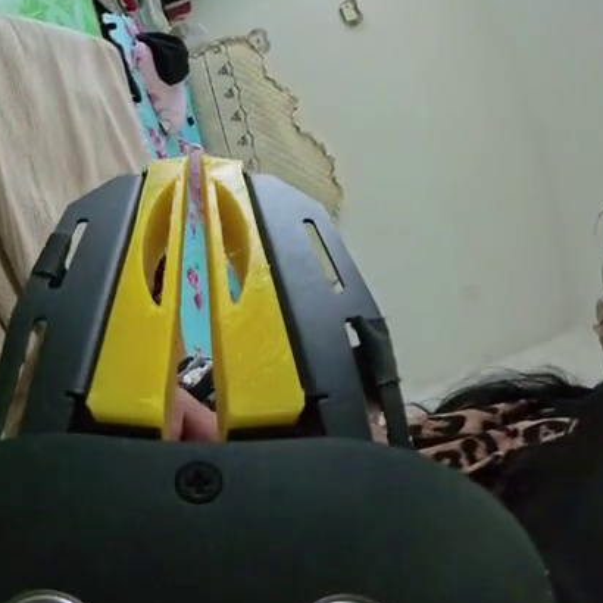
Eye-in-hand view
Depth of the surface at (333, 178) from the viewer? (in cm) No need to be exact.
309

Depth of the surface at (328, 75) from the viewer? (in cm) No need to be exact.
304

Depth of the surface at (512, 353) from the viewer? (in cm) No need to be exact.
357

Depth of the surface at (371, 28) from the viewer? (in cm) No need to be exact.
299

